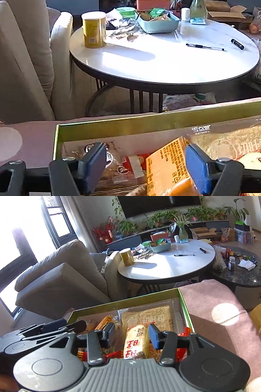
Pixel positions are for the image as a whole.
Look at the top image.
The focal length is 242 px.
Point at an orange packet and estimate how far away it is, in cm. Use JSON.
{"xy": [170, 176], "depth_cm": 19.0}
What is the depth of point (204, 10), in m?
1.16
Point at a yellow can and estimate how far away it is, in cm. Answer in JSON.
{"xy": [93, 29], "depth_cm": 82.4}
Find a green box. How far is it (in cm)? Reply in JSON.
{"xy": [112, 126], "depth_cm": 25.1}
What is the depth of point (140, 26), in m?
1.00
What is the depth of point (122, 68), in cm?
72.5
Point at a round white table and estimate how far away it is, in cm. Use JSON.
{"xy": [164, 67], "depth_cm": 73.7}
